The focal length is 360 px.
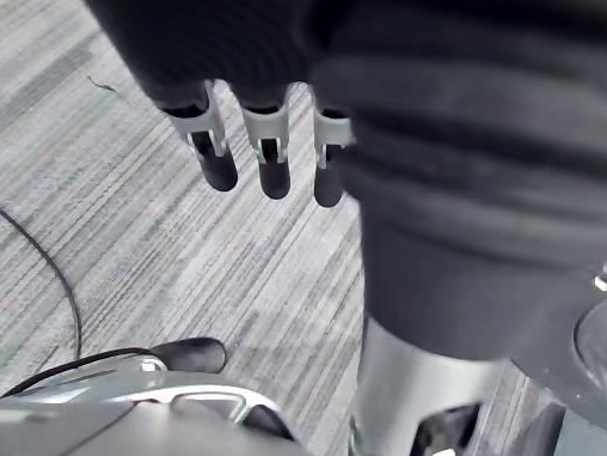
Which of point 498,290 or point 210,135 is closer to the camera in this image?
point 498,290

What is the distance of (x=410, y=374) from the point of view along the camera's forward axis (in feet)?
0.233

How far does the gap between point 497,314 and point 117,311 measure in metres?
0.557

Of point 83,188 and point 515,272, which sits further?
point 83,188

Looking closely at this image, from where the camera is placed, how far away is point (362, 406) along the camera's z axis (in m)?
0.084

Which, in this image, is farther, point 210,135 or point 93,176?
point 93,176

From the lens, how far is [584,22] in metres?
0.041

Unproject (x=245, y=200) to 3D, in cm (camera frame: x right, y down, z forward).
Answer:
(-9.8, -4.4, 61.9)

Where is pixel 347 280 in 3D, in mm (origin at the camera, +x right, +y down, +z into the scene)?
(74, 92, 612)

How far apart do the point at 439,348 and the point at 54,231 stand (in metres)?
0.604

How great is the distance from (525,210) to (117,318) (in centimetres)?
56.6

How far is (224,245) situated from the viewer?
58.5cm

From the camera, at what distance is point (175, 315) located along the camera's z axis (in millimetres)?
533

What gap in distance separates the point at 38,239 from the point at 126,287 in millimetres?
132

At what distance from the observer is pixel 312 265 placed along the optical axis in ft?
1.992

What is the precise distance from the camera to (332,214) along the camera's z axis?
25.56 inches

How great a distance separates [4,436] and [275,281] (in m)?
0.412

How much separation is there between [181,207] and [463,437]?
56.8 centimetres

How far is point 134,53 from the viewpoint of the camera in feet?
0.242

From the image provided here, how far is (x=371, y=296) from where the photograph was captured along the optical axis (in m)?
0.073

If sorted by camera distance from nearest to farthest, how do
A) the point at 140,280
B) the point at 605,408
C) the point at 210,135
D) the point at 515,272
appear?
the point at 515,272 → the point at 210,135 → the point at 605,408 → the point at 140,280

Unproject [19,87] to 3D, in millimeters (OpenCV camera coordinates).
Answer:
(-426, -207, 592)

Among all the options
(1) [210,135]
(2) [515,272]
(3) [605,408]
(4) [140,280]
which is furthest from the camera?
(4) [140,280]
